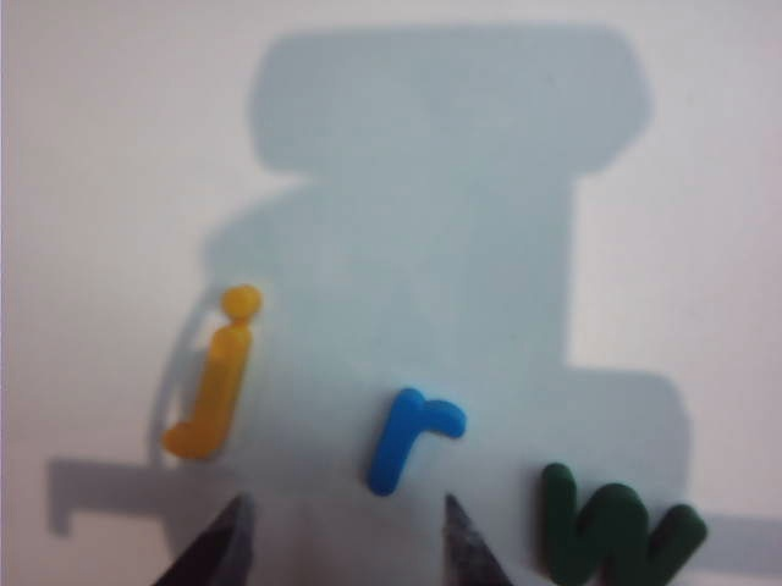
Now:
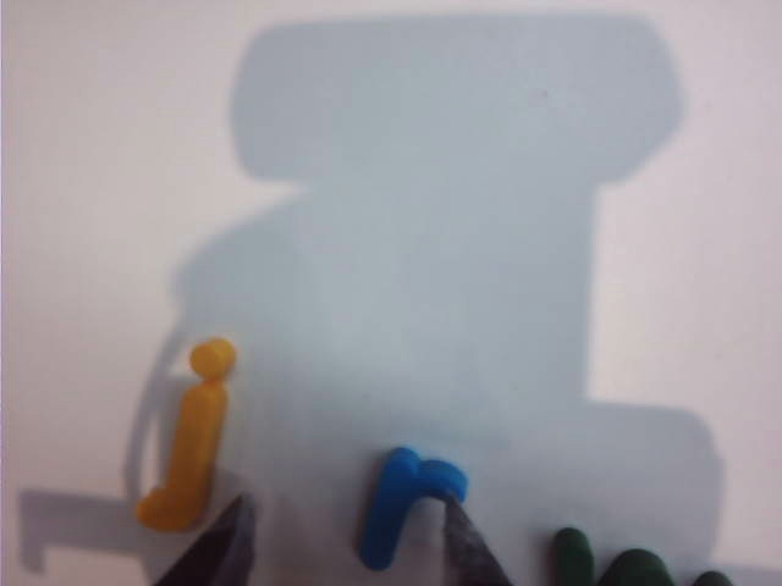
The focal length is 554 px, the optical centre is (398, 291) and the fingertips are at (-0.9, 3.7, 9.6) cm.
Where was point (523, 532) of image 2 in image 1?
[515, 466]
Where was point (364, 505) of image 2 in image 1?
[373, 435]
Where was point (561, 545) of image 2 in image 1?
[548, 478]
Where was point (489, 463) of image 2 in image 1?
[485, 403]
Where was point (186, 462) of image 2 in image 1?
[212, 395]
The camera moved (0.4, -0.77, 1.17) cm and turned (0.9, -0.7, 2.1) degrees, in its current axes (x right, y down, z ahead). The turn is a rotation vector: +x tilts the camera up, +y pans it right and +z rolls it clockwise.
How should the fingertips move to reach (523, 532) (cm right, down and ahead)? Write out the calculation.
Same point in image 1: (515, 466)
Lens distortion: small
Corrected for the turn = (515, 466) rotated by (-0.9, 0.7, -2.1) degrees = (529, 472)
Parallax in y = 472 - 532 = -60 px
Pixels from centre = 472 - 291 = 181 px
Depth = (focal length * move down - pixels from centre * move ahead) / parallax = (554 * (-0.77) - 181 * 1.17) / (-60) = (-426.58 - 211.77) / (-60) = -638.35 / (-60) = 10.6 cm
Right of the camera = (x - centre x) * depth / focal length = (523 - 398) * 10.6 / 554 = 2.4 cm
Down from the camera = (y - centre y) * depth / focal length = (532 - 291) * 10.6 / 554 = 4.6 cm
Offset = (right, down, depth) - fingertips = (2.4, 4.6, 10.6) - (-0.9, 3.7, 9.6) = (3.3, 0.9, 1.0) cm
Would closing now pinch that exact spot? maybe
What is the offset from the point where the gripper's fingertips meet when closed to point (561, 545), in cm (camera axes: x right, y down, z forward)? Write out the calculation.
Same point in image 1: (548, 478)
Lens distortion: small
Corrected for the turn = (548, 478) rotated by (-0.9, 0.7, -2.1) degrees = (563, 483)
Parallax in y = 483 - 545 = -62 px
Pixels from centre = 483 - 291 = 192 px
Depth = (focal length * move down - pixels from centre * move ahead) / parallax = (554 * (-0.77) - 192 * 1.17) / (-62) = (-426.58 - 224.64) / (-62) = -651.22 / (-62) = 10.5 cm
Right of the camera = (x - centre x) * depth / focal length = (561 - 398) * 10.5 / 554 = 3.1 cm
Down from the camera = (y - centre y) * depth / focal length = (545 - 291) * 10.5 / 554 = 4.8 cm
Offset = (right, down, depth) - fingertips = (3.1, 4.8, 10.5) - (-0.9, 3.7, 9.6) = (4.0, 1.1, 0.9) cm
Would closing now pinch that exact spot? maybe
